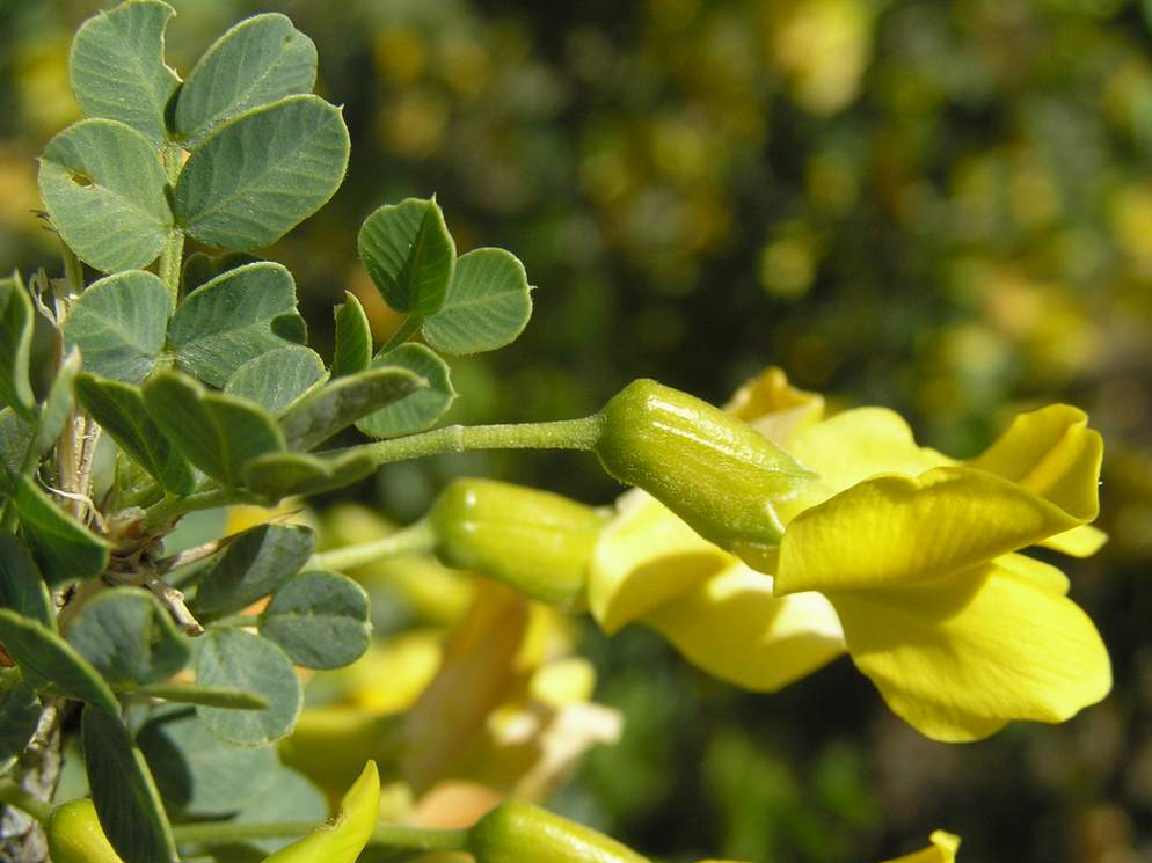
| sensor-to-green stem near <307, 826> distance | 10.5 cm. |
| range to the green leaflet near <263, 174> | 9.9 cm. |
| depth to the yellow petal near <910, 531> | 10.0 cm. |
